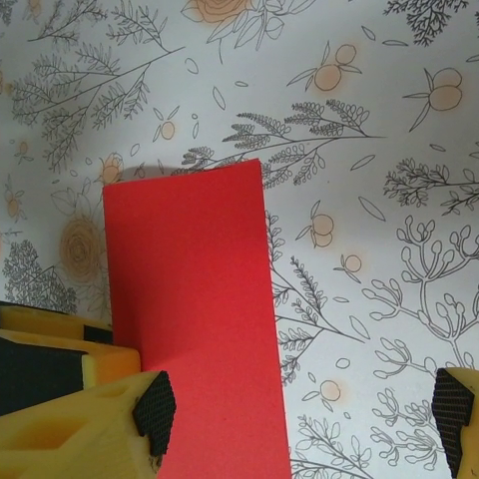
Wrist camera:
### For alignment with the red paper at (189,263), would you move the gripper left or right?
Left.

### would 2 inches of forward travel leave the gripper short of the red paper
Yep.

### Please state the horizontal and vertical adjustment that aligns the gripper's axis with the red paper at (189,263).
Left 2.2 inches, down 0.9 inches.

